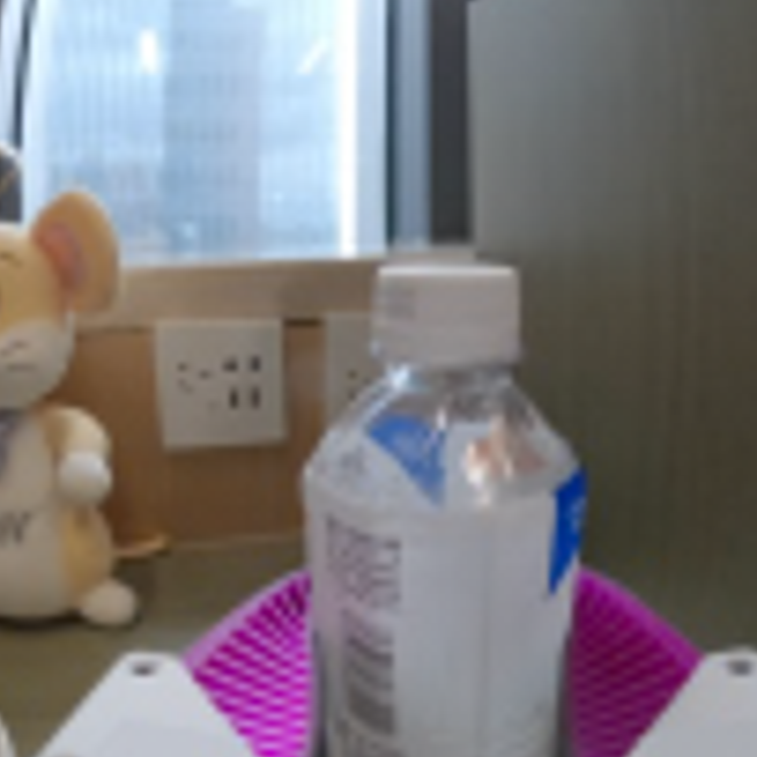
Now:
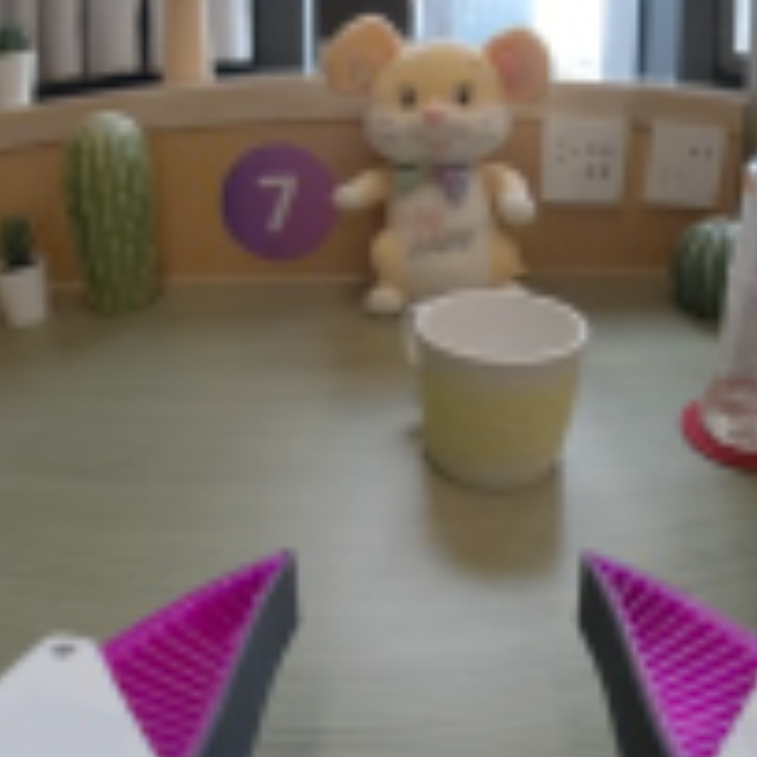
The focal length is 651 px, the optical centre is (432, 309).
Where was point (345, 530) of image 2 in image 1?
out of view
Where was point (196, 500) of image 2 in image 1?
out of view
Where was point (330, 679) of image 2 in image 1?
out of view
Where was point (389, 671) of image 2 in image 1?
out of view
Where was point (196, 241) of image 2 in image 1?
out of view
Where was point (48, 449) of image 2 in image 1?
out of view
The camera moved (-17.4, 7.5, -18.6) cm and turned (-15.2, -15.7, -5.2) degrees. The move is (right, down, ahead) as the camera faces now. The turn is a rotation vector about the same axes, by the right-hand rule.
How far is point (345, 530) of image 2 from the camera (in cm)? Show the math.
Same point in image 1: out of view, so can't triangulate
Depth ≈ 31.9 cm
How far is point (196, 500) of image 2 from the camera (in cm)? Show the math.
Same point in image 1: out of view, so can't triangulate
Depth ≈ 33.4 cm
